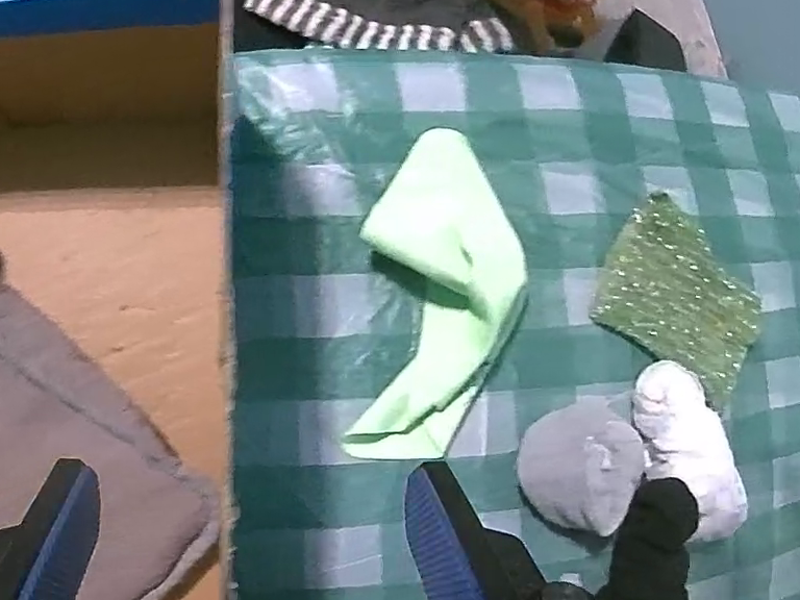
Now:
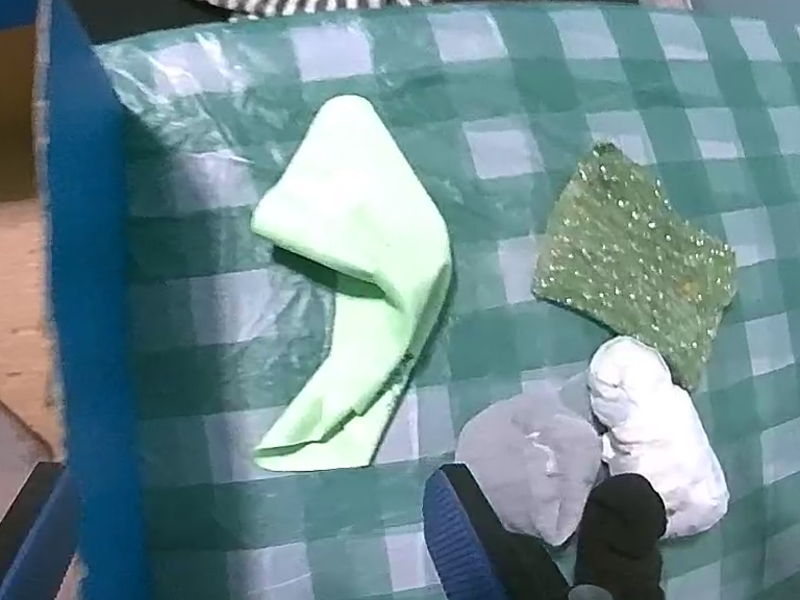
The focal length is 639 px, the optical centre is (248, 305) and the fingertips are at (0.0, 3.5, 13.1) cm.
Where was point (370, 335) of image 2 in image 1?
[454, 341]
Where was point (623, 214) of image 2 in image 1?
[670, 256]
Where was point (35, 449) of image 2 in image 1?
[140, 419]
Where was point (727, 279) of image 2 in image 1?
[753, 321]
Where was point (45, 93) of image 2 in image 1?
[228, 87]
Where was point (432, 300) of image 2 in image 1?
[510, 315]
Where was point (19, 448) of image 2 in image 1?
[124, 417]
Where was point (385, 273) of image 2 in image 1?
[477, 285]
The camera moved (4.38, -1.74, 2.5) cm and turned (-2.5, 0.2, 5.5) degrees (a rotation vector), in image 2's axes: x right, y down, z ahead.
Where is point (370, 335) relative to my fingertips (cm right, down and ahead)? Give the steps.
In image 1: (454, 341)
Lens distortion: too large to triangulate
Depth ≈ 25.5 cm
Right of the camera = (x − centre x) × depth ÷ focal length = (370 − 248) × 25.5 ÷ 639 = 4.9 cm
Down from the camera = (y − centre y) × depth ÷ focal length = (335 − 305) × 25.5 ÷ 639 = 1.2 cm
From the fingertips = (right, down, depth) − fingertips = (4.9, 1.2, 25.5) − (0.0, 3.5, 13.1) = (4.9, -2.3, 12.4) cm
If I closed now, would that point be between the fingertips? no
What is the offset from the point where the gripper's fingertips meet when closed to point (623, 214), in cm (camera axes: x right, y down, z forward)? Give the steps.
In image 1: (670, 256)
Lens distortion: too large to triangulate
Depth ≈ 25.5 cm
Right of the camera ≈ 17.2 cm
Down from the camera ≈ -4.2 cm
From the fingertips = (right, down, depth) − fingertips = (17.2, -4.2, 25.5) − (0.0, 3.5, 13.1) = (17.2, -7.7, 12.4) cm
If I closed now, would that point be between the fingertips? no
